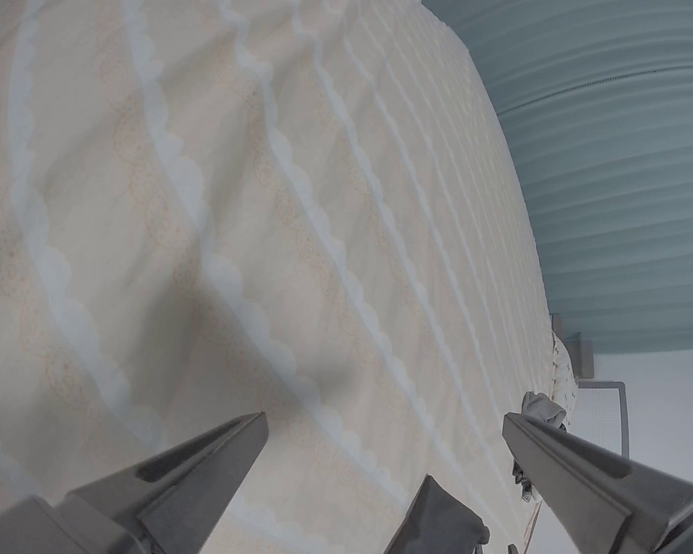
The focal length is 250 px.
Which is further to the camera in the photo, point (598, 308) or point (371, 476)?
point (598, 308)

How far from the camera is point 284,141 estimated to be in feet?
0.55

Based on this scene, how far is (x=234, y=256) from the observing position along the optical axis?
0.14 metres

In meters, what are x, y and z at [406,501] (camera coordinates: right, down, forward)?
(0.053, 0.226, 0.193)

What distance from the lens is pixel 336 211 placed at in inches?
7.62

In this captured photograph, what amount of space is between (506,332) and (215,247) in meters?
0.54

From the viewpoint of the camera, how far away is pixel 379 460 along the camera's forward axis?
181 millimetres

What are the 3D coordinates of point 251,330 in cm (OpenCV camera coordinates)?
(-5.4, 2.9, 13.8)

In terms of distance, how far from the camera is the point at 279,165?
0.537 ft

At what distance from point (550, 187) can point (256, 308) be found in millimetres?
1550

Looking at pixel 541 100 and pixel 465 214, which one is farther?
pixel 541 100

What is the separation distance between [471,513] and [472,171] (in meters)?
0.60

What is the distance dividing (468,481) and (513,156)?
147.4cm

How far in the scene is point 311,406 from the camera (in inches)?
6.02

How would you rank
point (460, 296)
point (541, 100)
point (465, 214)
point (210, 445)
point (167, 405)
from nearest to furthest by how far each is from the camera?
point (210, 445)
point (167, 405)
point (460, 296)
point (465, 214)
point (541, 100)

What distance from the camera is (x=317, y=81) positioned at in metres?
0.19

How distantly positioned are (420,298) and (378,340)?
76mm

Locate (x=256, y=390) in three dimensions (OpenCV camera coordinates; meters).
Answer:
(-0.052, 0.063, 0.132)

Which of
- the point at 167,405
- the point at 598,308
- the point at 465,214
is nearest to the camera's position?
the point at 167,405

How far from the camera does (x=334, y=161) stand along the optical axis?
0.648 ft

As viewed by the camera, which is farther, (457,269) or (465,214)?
(465,214)

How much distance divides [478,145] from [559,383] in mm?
1183

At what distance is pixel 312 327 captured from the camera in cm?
16.5
